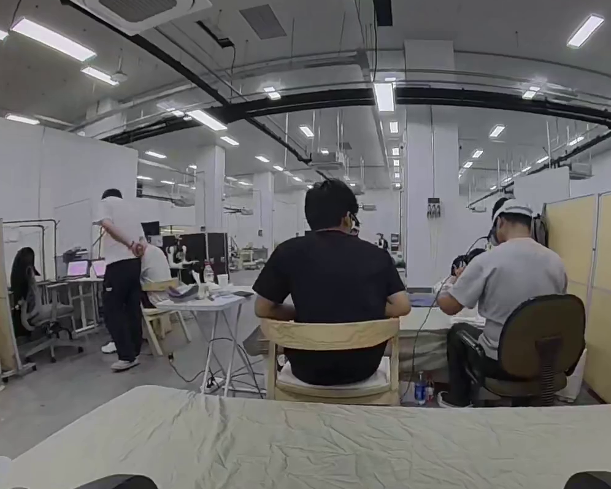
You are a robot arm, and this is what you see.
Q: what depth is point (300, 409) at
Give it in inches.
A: Roughly 38.3 inches.
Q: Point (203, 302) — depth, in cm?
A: Approximately 172.4 centimetres.
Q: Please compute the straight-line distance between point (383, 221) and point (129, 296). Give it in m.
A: They're about 5.822 metres apart.
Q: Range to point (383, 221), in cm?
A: About 764.9 centimetres from the camera.
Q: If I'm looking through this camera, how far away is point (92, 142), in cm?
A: Somewhere near 538.7 centimetres.
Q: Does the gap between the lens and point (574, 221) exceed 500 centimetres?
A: no
